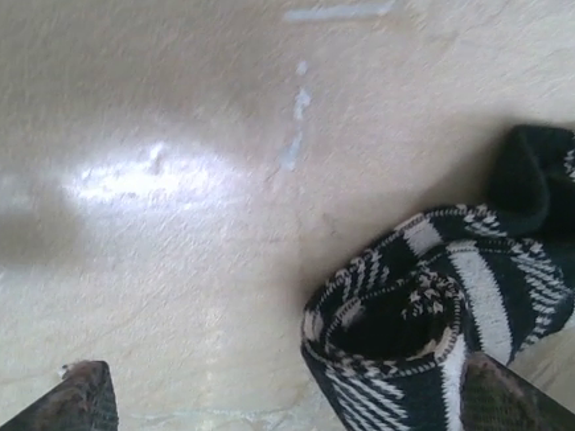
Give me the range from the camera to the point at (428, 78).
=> About 123 millimeters.
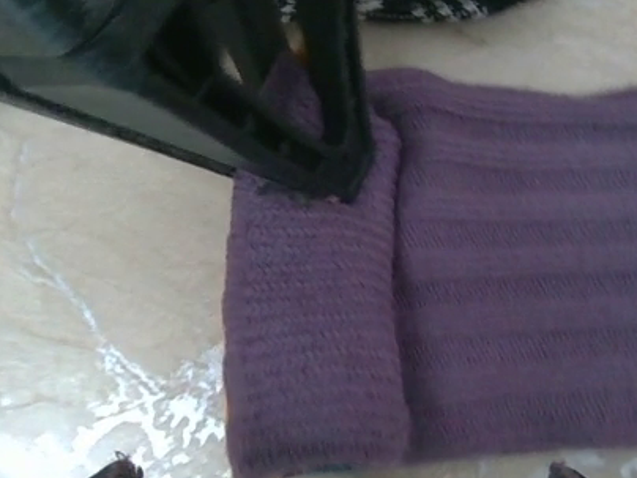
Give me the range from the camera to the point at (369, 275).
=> About 125 millimeters.
